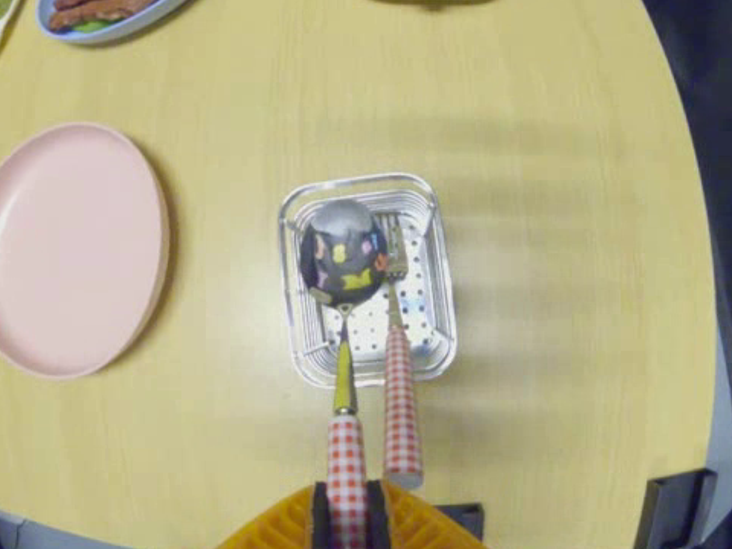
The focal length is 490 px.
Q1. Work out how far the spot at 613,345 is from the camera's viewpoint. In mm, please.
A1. The spot at 613,345 sits 297 mm from the camera.

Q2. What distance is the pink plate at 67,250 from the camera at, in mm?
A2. The depth at the pink plate at 67,250 is 330 mm.

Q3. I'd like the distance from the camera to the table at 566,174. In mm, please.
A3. The picture puts the table at 566,174 at a depth of 316 mm.

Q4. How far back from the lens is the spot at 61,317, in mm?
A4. The camera sees the spot at 61,317 at a depth of 326 mm.

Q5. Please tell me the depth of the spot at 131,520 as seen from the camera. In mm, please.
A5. The spot at 131,520 has a depth from the camera of 310 mm.

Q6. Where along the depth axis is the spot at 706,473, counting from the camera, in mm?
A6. The spot at 706,473 has a depth from the camera of 261 mm.

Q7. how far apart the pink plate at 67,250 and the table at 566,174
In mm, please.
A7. Between the pink plate at 67,250 and the table at 566,174, the distance is 375 mm.

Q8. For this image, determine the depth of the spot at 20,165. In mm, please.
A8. The spot at 20,165 lies at roughly 323 mm from the camera.

